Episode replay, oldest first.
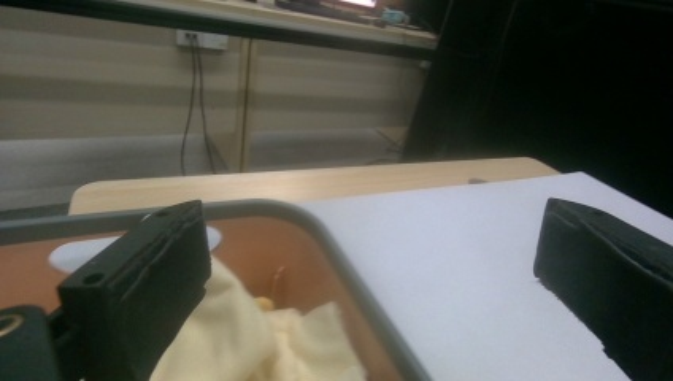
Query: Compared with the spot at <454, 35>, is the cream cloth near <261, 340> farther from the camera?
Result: no
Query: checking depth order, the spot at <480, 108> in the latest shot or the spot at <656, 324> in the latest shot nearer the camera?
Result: Of the two, the spot at <480, 108> in the latest shot and the spot at <656, 324> in the latest shot, the one nearest the camera is the spot at <656, 324> in the latest shot.
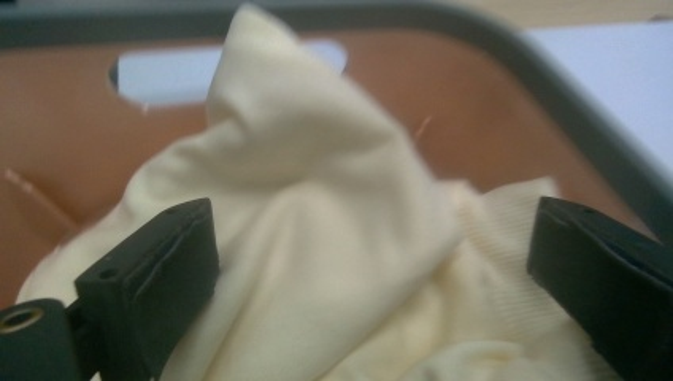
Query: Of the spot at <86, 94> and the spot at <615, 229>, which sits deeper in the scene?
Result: From the camera's viewpoint, the farther of the spot at <86, 94> and the spot at <615, 229> is the spot at <86, 94>.
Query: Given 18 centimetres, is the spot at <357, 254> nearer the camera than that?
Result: yes
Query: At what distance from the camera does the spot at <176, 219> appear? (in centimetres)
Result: The spot at <176, 219> sits 7.5 centimetres from the camera.
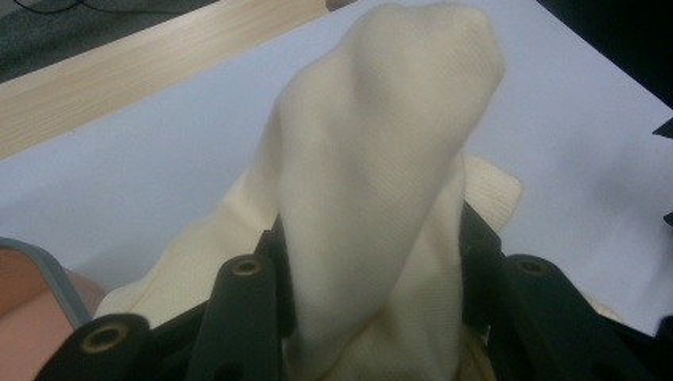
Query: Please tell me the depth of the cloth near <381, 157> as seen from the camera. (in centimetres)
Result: The cloth near <381, 157> appears at a camera distance of 7.9 centimetres.
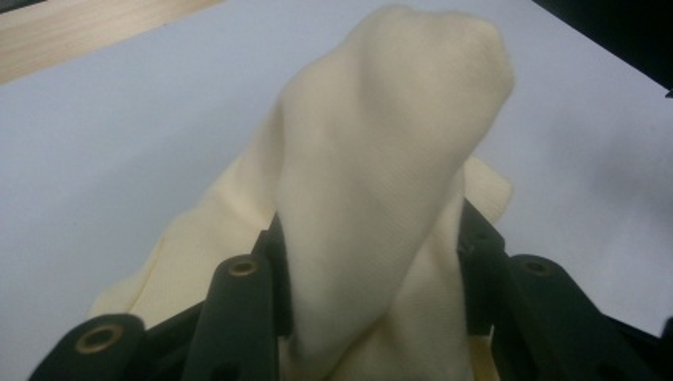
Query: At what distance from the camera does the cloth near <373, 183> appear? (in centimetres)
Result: Relative to the camera, the cloth near <373, 183> sits at a depth of 7.8 centimetres.
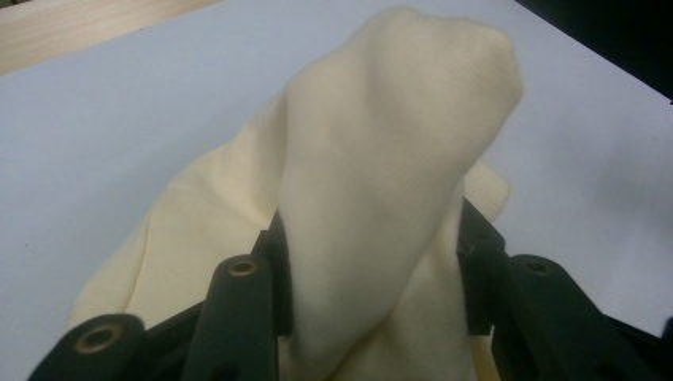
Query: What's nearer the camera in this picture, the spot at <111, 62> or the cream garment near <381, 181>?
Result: Of the spot at <111, 62> and the cream garment near <381, 181>, the one in front from the camera's view is the cream garment near <381, 181>.
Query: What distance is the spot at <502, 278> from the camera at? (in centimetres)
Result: From the viewpoint of this photo, the spot at <502, 278> is 7.0 centimetres away.
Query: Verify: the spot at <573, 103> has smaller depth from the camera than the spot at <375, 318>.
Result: no
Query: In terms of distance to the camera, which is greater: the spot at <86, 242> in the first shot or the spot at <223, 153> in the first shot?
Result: Between the spot at <86, 242> in the first shot and the spot at <223, 153> in the first shot, the more distant from the lens is the spot at <223, 153> in the first shot.
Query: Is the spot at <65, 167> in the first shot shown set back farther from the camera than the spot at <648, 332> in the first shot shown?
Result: yes
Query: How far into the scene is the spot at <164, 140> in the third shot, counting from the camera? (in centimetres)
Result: The spot at <164, 140> in the third shot sits 32.5 centimetres from the camera.
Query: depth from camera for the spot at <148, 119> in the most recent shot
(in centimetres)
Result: The camera sees the spot at <148, 119> in the most recent shot at a depth of 24.7 centimetres.
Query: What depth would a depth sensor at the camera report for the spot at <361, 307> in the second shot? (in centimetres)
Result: The z-distance from the camera to the spot at <361, 307> in the second shot is 8.2 centimetres.
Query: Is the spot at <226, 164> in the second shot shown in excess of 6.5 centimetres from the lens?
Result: yes
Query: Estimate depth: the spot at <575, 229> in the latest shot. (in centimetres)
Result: As far as I can tell, the spot at <575, 229> in the latest shot is 27.9 centimetres from the camera.
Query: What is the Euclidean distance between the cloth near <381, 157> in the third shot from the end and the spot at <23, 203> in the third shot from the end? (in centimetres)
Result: The Euclidean distance from the cloth near <381, 157> in the third shot from the end to the spot at <23, 203> in the third shot from the end measures 34.0 centimetres.
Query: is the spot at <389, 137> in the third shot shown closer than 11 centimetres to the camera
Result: yes
